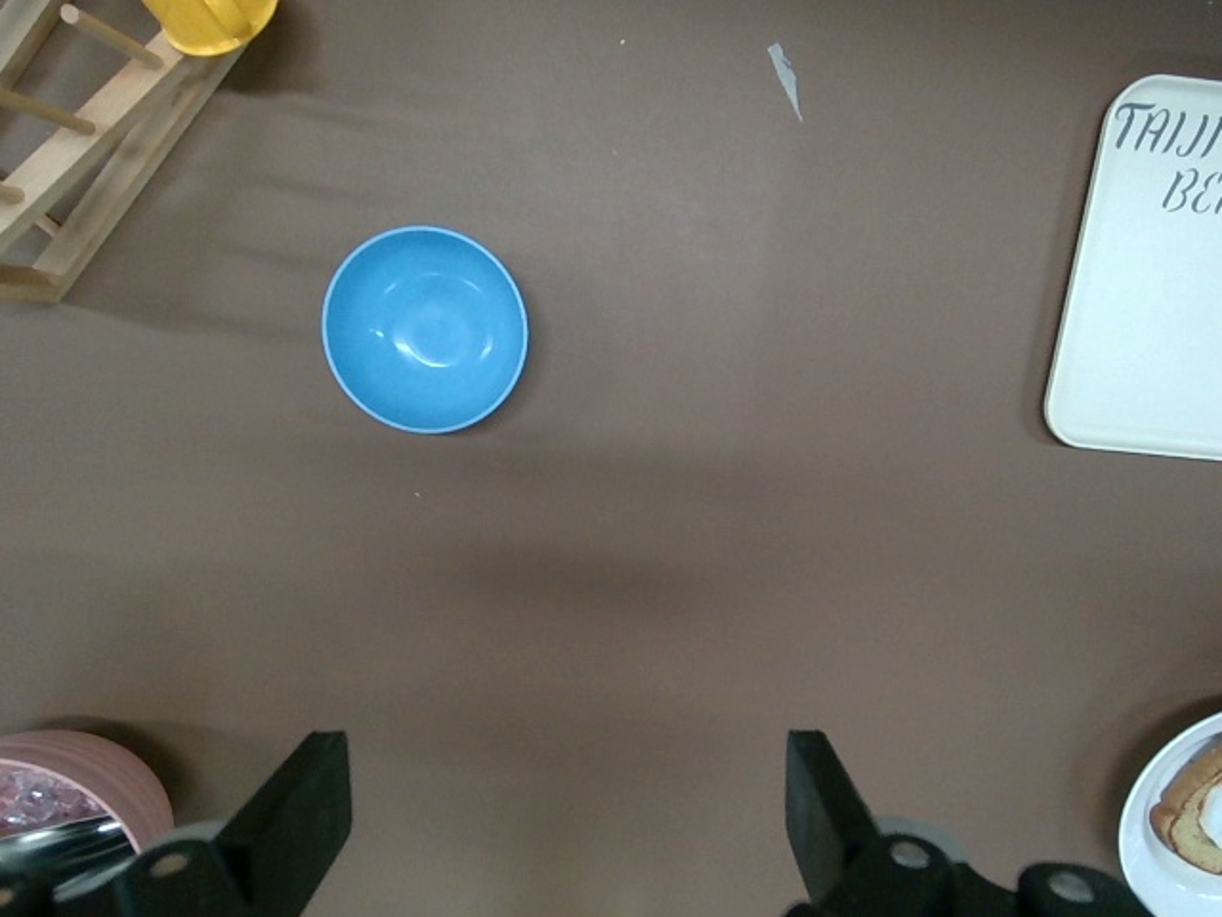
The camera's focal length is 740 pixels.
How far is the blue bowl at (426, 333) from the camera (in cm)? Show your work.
Actual size ≈ 13.5 cm
Edge pixels: (350, 255), (500, 404)
Apparent size = √((500 - 350)² + (404 - 255)²) = 211 px
Distance = focal length · actual size / apparent size = 740 · 13.5 / 211 = 47.3 cm
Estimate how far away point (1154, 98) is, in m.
0.519
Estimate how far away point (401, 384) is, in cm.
52.0
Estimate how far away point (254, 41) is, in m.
0.494
